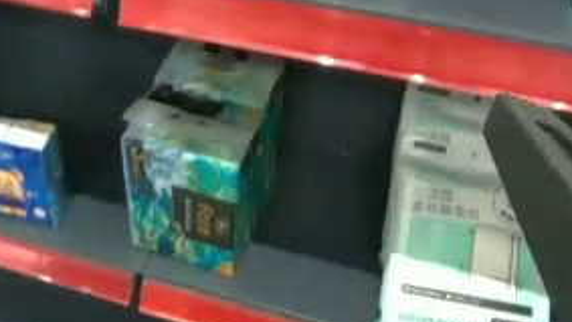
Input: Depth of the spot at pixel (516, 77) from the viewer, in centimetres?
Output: 48.8 cm
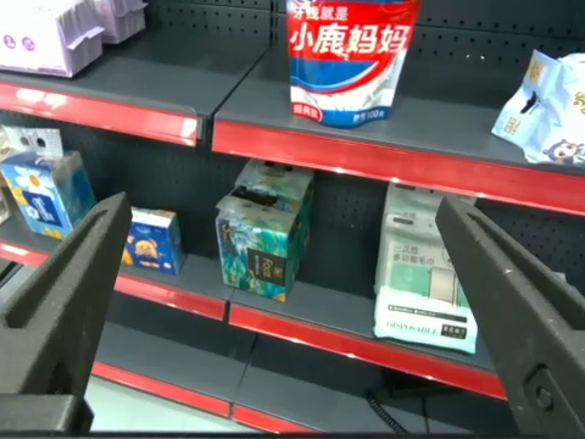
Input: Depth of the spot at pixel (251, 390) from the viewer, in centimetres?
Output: 95.1 cm
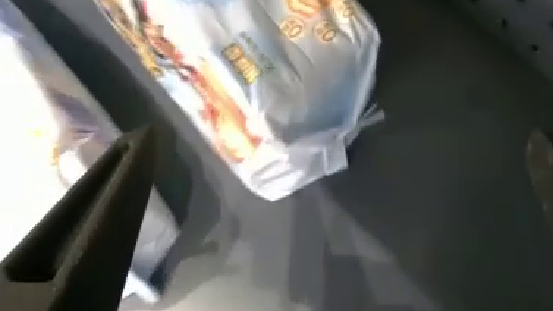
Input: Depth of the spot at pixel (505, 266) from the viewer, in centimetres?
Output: 25.0 cm
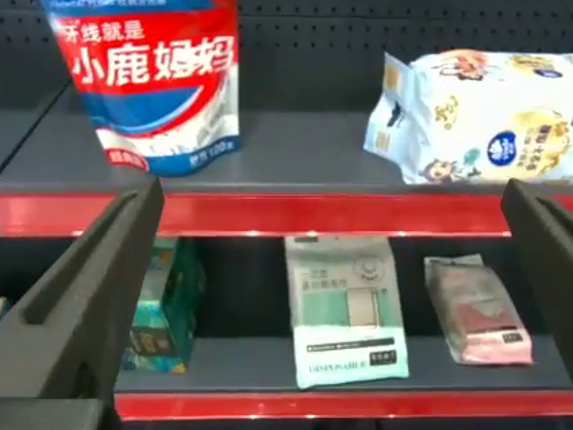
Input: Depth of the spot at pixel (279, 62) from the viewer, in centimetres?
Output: 57.6 cm
